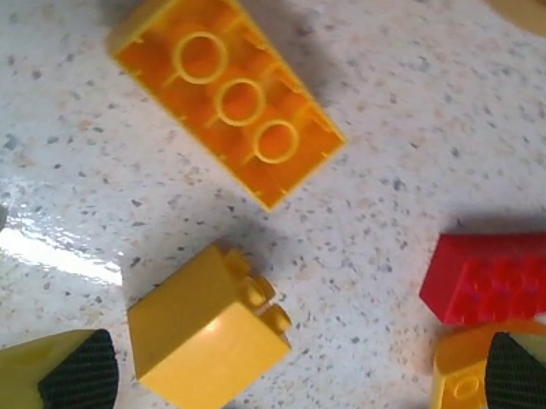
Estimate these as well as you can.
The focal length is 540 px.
Question: The upturned orange-yellow brick located at (227, 102): still ahead of the fingertips after they advance 100 millimetres in the direction they face? Reply YES or NO.
Answer: NO.

Question: If the end effector should aim straight at the upturned orange-yellow brick located at (227, 102), what in-plane move is needed?
Answer: 20 millimetres left, 22 millimetres up.

